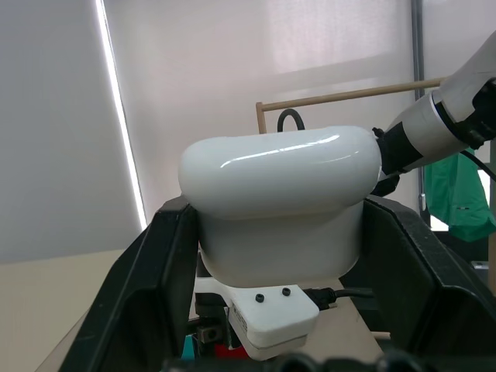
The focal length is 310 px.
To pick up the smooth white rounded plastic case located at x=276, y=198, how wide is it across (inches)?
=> 1.8
